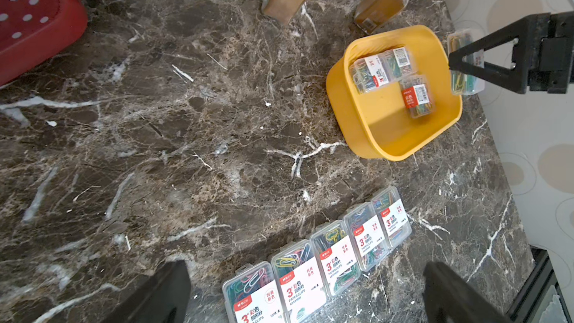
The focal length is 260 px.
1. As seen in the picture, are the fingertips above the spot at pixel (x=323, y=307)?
yes
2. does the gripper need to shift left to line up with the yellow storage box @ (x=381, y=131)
no
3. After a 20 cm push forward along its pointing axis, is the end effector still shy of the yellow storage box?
yes
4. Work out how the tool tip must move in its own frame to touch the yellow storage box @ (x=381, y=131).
right: 12.4 cm, down: 10.7 cm, forward: 30.9 cm
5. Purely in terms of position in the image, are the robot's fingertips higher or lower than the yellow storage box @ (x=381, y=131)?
lower
